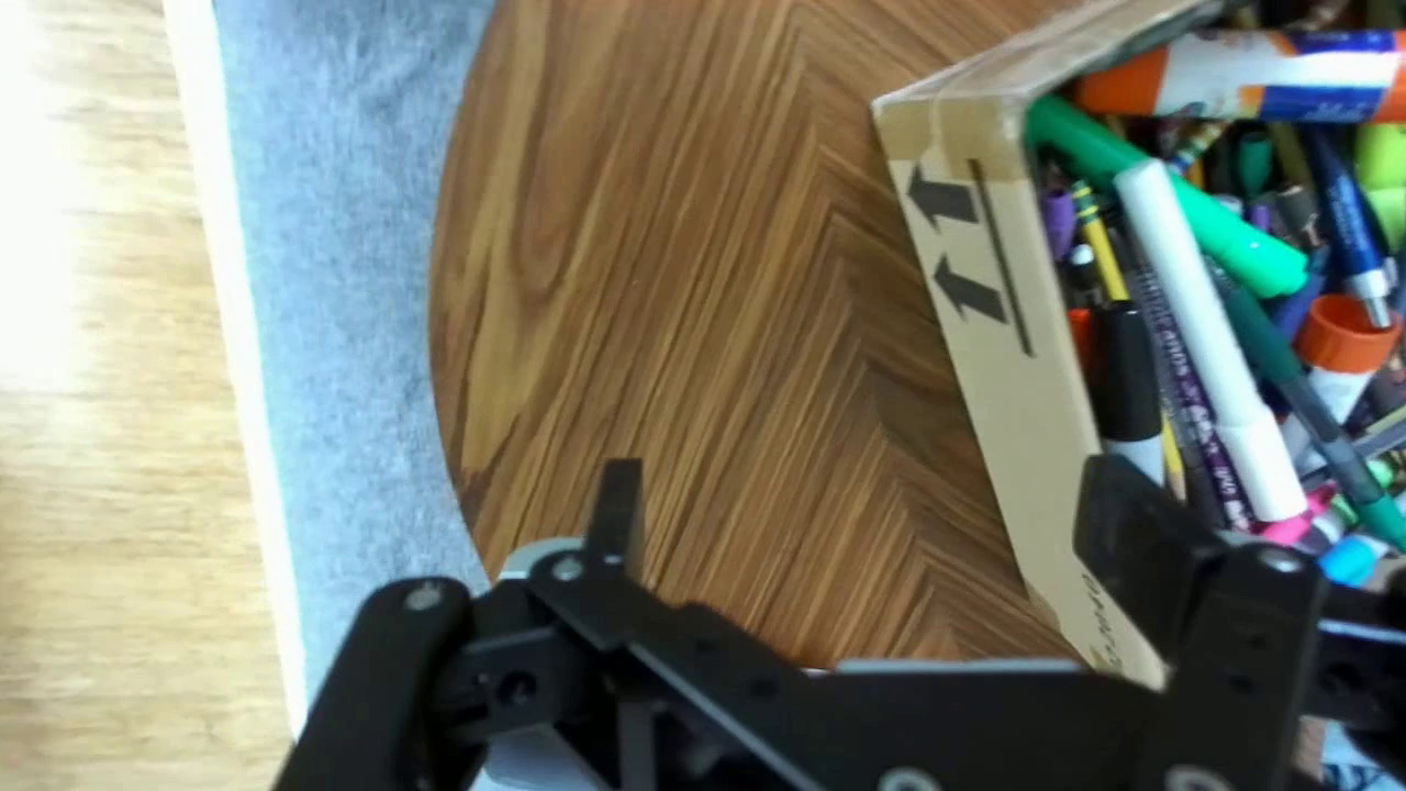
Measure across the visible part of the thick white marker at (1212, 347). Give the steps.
Physical size ~ 13.2 cm
Edge pixels: (1139, 167), (1282, 519)
Size in the image = sqrt((1282 - 1139)**2 + (519 - 167)**2) = 380 px
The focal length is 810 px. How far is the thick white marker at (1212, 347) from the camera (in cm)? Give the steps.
Distance from the camera = focal length * physical size / size in the image = 810 * 13.2 / 380 = 28.1 cm
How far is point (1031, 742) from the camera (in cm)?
8.5
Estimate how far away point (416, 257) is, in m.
0.752
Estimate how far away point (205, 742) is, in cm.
128.5
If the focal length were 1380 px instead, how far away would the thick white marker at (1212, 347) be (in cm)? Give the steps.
Distance from the camera = focal length * physical size / size in the image = 1380 * 13.2 / 380 = 47.9 cm
